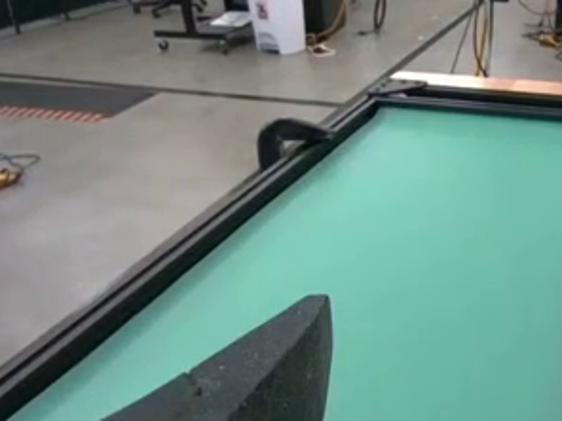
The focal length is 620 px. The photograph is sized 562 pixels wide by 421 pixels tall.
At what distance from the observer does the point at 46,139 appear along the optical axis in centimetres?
281.6

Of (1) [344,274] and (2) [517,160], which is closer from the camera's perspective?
(1) [344,274]

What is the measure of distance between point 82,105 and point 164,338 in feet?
9.45

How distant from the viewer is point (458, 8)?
3711mm

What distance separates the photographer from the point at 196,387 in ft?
0.24

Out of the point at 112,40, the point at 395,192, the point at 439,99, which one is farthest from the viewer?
the point at 112,40

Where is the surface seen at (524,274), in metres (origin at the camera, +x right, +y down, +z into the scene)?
(0.176, 0.046, 0.422)

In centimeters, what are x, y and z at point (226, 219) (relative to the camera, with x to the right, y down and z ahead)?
(-4.2, 0.7, 53.3)

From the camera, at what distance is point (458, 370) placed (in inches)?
13.98

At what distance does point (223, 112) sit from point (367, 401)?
99.72 inches

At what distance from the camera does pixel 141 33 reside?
4136 millimetres

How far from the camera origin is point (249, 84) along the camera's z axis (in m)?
3.05

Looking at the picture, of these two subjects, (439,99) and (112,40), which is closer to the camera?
(439,99)

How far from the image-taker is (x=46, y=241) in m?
2.06

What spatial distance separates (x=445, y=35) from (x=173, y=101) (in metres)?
1.49

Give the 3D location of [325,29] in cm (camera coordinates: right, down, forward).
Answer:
(26.4, -104.0, 356.0)

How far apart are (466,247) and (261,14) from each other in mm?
3124

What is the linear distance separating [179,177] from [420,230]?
187.8 cm

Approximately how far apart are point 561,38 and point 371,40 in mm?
1042

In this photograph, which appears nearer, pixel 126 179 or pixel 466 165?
pixel 466 165

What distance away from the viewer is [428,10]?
147.84 inches

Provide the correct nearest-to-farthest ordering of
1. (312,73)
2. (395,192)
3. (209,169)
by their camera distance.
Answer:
1. (395,192)
2. (209,169)
3. (312,73)

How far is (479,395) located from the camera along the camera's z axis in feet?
1.10
